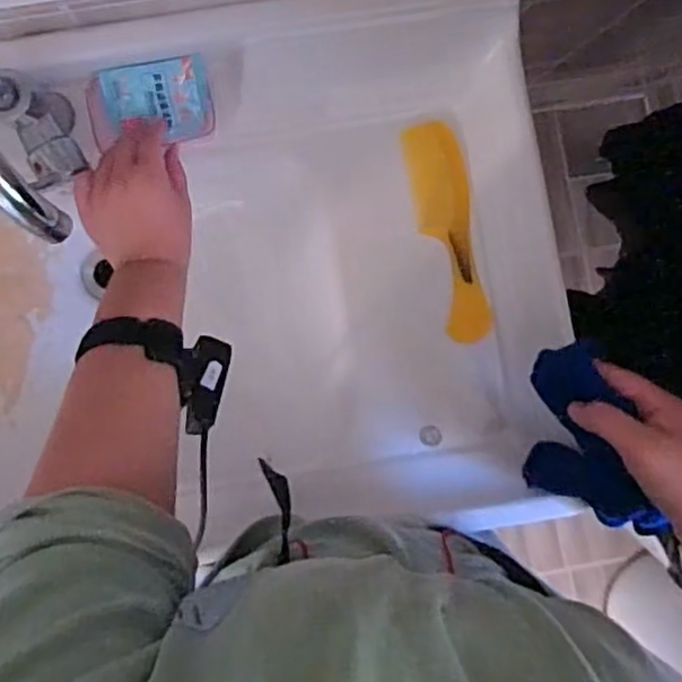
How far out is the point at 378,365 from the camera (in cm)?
67.9

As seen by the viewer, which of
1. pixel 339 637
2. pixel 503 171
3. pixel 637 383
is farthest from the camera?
pixel 503 171

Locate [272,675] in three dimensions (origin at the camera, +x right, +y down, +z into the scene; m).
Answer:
(-0.028, 0.121, 0.295)

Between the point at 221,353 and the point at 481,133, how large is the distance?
312 millimetres

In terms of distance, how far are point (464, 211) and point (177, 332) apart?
29.7 cm

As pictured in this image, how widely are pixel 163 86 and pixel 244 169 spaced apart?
111 mm

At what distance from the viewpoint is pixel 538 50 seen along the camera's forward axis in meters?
1.34

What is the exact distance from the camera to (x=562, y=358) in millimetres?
553

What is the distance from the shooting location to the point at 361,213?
2.141 ft

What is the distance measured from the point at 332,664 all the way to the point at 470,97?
48.7 cm

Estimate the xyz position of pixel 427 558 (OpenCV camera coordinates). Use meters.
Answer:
(0.054, 0.134, 0.502)

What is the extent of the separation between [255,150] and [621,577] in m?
1.25

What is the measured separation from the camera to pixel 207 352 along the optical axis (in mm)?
543

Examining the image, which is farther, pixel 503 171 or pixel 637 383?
pixel 503 171

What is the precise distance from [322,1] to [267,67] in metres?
0.08

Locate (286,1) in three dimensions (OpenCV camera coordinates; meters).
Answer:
(-0.047, -0.297, 0.551)

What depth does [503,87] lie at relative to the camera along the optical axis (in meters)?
0.61

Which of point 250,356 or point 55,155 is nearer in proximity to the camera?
point 55,155

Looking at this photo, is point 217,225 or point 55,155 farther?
point 217,225

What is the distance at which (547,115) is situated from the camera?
1.41m

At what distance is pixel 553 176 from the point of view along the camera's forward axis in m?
1.46

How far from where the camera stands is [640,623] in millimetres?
1511

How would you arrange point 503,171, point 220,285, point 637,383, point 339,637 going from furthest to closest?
point 220,285, point 503,171, point 637,383, point 339,637
